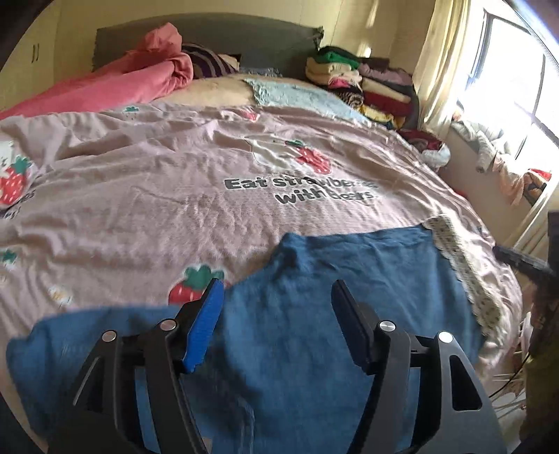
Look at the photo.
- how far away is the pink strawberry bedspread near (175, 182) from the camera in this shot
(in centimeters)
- 24.1 centimeters
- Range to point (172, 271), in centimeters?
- 16.8 centimeters
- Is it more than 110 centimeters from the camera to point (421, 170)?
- No
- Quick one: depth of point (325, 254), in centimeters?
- 19.9 centimeters
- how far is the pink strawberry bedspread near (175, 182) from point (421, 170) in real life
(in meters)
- 0.571 meters
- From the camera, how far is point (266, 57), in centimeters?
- 144.0 centimeters
